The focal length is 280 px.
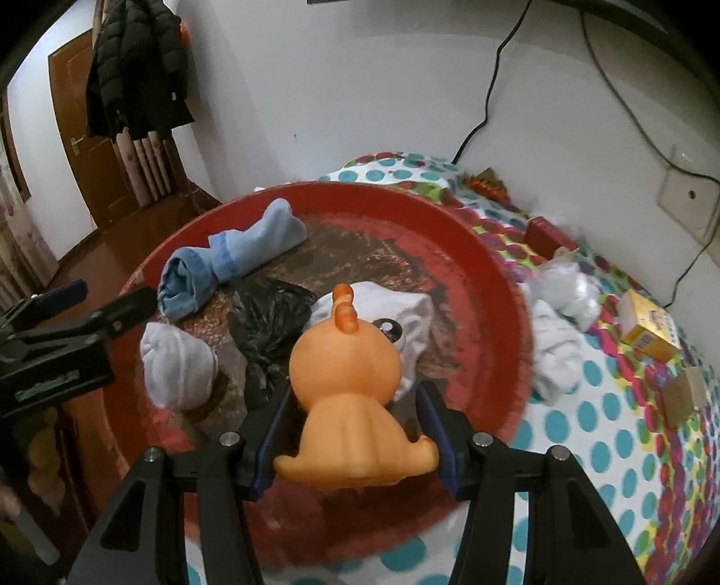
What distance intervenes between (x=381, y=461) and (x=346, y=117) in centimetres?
57.1

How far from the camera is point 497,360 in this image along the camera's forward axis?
0.546 ft

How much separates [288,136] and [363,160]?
396mm

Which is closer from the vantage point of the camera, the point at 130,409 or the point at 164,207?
the point at 130,409

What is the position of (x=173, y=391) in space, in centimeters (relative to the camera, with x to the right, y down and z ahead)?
(-10.3, 4.6, 12.8)

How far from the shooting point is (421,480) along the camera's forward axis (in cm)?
12.7

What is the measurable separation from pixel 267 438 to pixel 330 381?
2.9cm

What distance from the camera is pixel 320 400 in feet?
0.30

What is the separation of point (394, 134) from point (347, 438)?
48.1 centimetres

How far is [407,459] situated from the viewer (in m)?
0.08

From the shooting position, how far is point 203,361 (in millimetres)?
145

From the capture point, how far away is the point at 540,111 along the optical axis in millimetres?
214

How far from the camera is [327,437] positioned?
8.0 centimetres

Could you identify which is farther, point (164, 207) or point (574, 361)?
point (164, 207)

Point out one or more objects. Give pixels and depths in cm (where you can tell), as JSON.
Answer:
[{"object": "yellow carton", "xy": [648, 328]}, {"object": "folded white garment", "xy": [405, 315], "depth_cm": 14.8}, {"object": "crumpled black plastic bag", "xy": [265, 324], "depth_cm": 15.5}, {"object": "round red basin", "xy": [495, 270], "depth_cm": 18.8}, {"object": "red box", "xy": [549, 236], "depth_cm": 23.2}]

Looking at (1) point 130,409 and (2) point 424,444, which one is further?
(1) point 130,409

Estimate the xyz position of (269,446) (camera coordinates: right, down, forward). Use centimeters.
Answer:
(-2.7, 4.3, 7.7)

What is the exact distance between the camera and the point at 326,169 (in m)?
0.60
